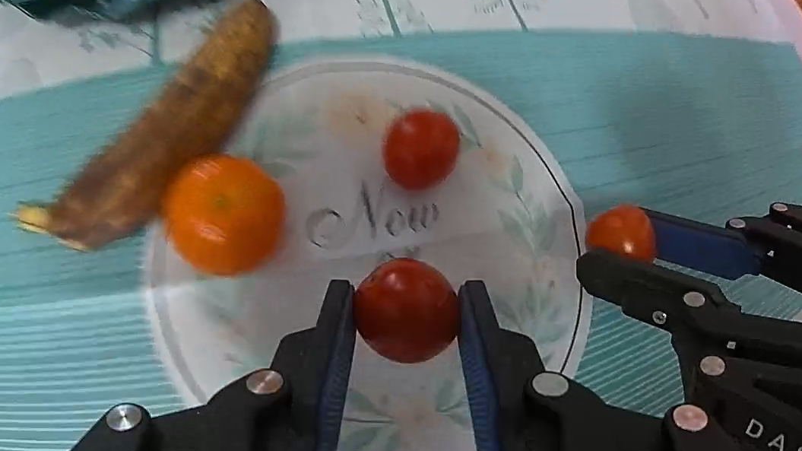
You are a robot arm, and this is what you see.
On a slide of this picture viewed from its printed side, which way from the small orange located at (221, 209) is the larger tomato located at (407, 312), left or right?
Answer:
right
If the camera photo were rotated 360 degrees, which side of the small orange located at (221, 209) would the larger tomato located at (407, 312) appear on: right or left?
Answer:
right
Treating the image as a 2D array with row 0 at the bottom, is the larger tomato located at (407, 312) in a higher-numbered row than the small orange located at (221, 209)?
Answer:
no
